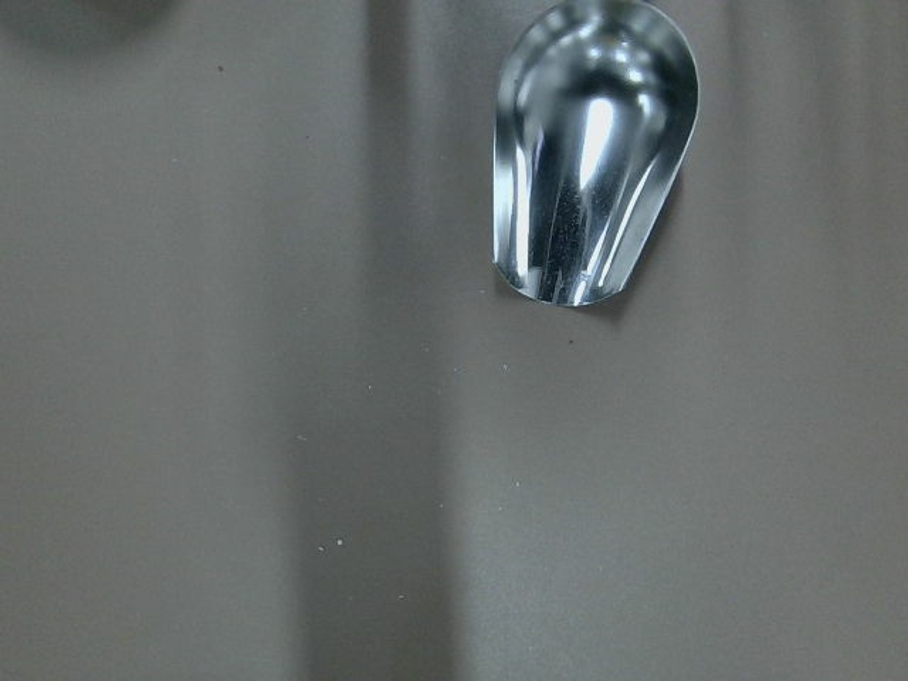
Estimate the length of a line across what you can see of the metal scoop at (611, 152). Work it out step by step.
Real span ≈ 9.1 cm
Edge pixels: (496, 148), (682, 156)
Apparent span = √((682 - 496)² + (156 - 148)²) = 186 px
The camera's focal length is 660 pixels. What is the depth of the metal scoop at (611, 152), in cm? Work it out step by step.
Distance from the camera = focal length · real span / apparent span = 660 · 9.1 / 186 = 32.3 cm
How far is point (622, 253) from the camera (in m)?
0.334
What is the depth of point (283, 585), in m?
0.363
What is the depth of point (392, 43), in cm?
36.8
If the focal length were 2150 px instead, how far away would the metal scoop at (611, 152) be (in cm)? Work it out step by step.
Distance from the camera = focal length · real span / apparent span = 2150 · 9.1 / 186 = 105.2 cm
